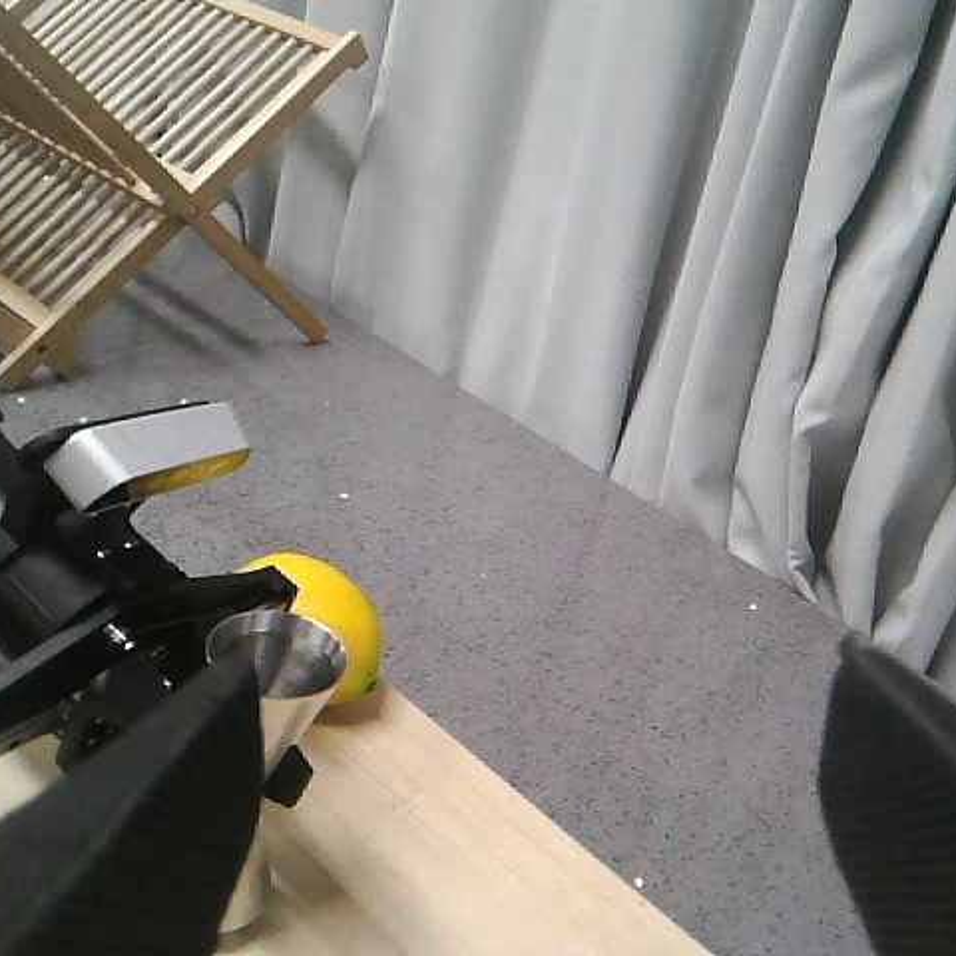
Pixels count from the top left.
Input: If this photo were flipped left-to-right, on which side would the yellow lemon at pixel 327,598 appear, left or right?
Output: right
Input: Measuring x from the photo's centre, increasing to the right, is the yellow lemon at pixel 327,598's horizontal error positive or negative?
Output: negative
